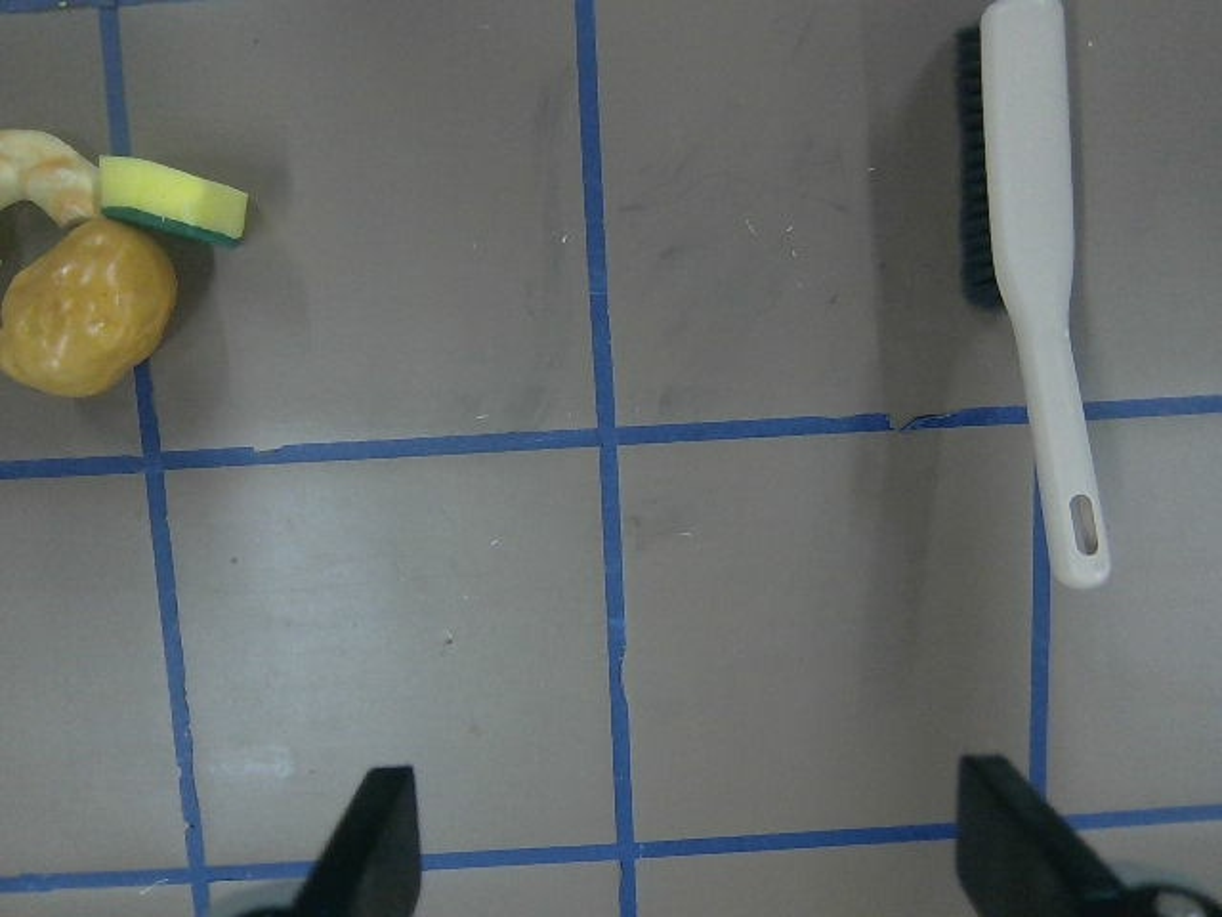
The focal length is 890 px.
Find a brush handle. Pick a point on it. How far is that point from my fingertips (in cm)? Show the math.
Where the fingertips would meet: pixel (681, 780), depth ≈ 16.0 cm
Brush handle: pixel (1079, 553), depth ≈ 40.1 cm
Ahead = object depth − fingertip depth = 40.1 − 16.0 = 24.1 cm
Right of the fingertips ≈ 19.9 cm
Down from the fingertips ≈ -1.6 cm
Distance = √(ahead² + right² + down²) = √(24.1² + 19.9² + (-1.6)²) = 31.3 cm
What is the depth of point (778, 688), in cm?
49.8
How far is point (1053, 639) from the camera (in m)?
0.498
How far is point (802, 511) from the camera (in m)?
0.485
